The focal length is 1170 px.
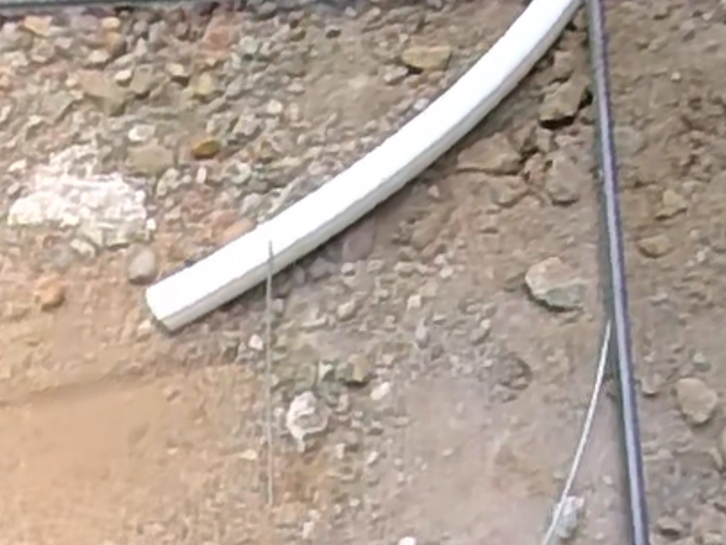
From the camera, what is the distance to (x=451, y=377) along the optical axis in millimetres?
627

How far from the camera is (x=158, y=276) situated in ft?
2.15

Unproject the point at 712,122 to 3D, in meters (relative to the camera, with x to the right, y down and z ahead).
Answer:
(0.210, -0.090, 0.689)

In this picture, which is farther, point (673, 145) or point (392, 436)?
point (673, 145)

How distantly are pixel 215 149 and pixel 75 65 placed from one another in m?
0.11

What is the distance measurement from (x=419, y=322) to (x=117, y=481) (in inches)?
6.91

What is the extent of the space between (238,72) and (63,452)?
249 millimetres

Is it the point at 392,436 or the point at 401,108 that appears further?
the point at 401,108

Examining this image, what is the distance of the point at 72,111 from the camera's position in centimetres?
71.2

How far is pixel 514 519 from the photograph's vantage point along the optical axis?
0.59 m

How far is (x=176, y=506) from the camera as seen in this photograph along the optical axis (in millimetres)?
604

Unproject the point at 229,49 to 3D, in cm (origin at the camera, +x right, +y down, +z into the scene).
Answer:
(-8.3, -13.9, 72.9)

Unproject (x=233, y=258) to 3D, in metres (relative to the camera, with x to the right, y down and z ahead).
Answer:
(-0.068, -0.008, 0.624)

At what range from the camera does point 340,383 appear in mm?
623

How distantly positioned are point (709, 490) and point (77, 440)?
12.83 inches

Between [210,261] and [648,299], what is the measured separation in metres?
0.24

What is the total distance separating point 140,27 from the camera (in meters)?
0.74

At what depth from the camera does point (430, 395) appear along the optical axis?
2.044 ft

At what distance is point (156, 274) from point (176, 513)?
0.438 feet

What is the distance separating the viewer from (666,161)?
67.8 cm
